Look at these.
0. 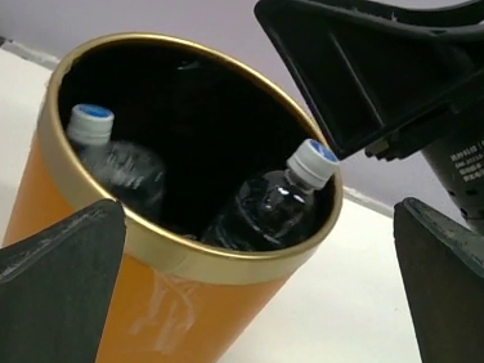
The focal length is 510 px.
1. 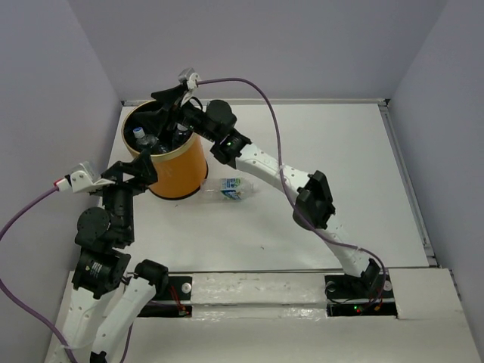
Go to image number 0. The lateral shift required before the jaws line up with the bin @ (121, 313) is 9.2 cm to the left.
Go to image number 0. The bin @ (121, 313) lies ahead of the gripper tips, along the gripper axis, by 3.8 cm.
